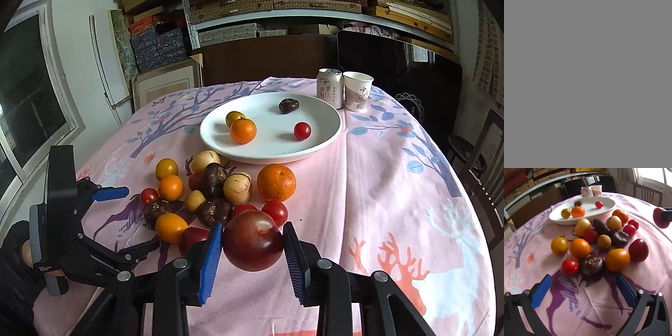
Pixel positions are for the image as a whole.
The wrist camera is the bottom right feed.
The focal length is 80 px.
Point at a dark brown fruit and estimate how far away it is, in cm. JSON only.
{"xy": [591, 266], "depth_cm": 11.5}
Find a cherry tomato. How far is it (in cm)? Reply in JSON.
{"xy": [570, 266], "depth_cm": 11.6}
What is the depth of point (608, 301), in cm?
9.4
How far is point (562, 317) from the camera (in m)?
0.089
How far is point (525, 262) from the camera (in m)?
0.179
